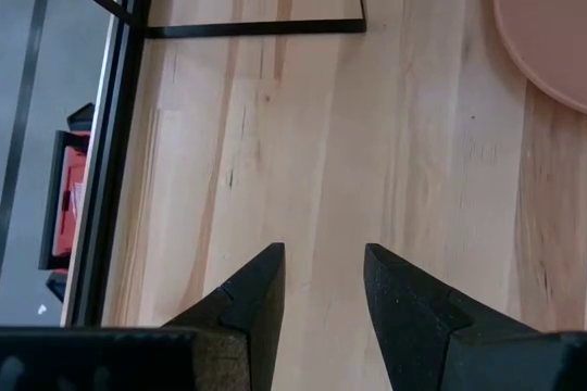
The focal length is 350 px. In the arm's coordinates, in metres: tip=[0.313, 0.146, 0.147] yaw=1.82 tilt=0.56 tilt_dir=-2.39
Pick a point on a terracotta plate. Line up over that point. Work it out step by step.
Terracotta plate: pixel (571, 38)
Spot straight below the gripper: (374, 252)
Offset right in the image ≈ 0.136 m
Offset up in the image ≈ 0.143 m
Image right, in the arm's axes = (cos(yaw), sin(yaw)) = (cos(1.82), sin(1.82)) = (-0.247, 0.969)
Image up, in the arm's axes = (-sin(yaw), cos(yaw)) = (-0.969, -0.247)
Move = offset right · image right + offset up · image up = 0.136 · (-0.247, 0.969) + 0.143 · (-0.969, -0.247) = (-0.172, 0.096) m
Goal = tip + move = (0.313, 0.146) + (-0.172, 0.096) = (0.141, 0.242) m
Distance to move = √((-0.172)² + 0.096²) = 0.197 m
Already lined up (within 0.02 m)? 0.197 ≥ 0.02, so no
